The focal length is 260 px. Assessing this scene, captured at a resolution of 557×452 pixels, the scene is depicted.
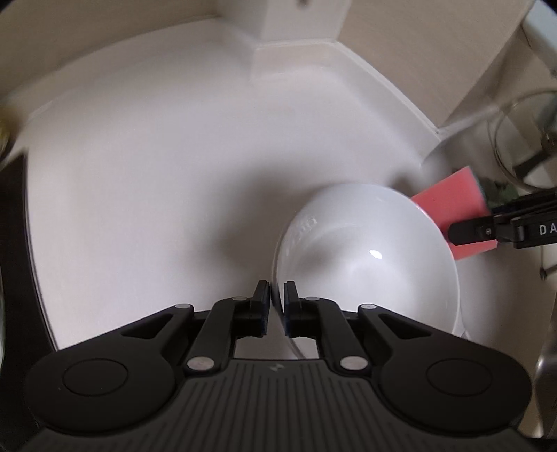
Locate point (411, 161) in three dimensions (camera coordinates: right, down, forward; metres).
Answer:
(0.192, -0.096, 0.317)

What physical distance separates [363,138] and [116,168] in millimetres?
305

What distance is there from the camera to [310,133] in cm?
30.0

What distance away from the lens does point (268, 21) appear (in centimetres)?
28.6

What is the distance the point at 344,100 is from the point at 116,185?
32.8cm

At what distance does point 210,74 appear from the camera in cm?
32.2

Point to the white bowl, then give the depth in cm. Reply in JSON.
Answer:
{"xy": [369, 257], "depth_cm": 19.2}

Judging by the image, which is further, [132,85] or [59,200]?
[132,85]

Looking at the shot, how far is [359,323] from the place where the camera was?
87mm

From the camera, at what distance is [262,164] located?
26.7cm

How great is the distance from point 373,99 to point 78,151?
17.06 inches

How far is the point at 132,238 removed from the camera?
0.691 ft

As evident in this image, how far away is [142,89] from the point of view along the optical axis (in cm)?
29.1

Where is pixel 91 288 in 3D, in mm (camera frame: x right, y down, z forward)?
(-163, 52, 184)

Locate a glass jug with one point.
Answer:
(522, 146)

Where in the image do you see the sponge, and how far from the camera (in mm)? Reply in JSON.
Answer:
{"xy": [453, 212], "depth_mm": 193}

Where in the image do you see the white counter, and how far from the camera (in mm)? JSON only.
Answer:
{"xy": [139, 167], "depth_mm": 241}

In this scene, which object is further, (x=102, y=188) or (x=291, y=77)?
(x=291, y=77)

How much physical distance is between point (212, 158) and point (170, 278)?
0.434 feet

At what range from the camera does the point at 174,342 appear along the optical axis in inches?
2.74

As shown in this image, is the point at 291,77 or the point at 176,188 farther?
the point at 291,77
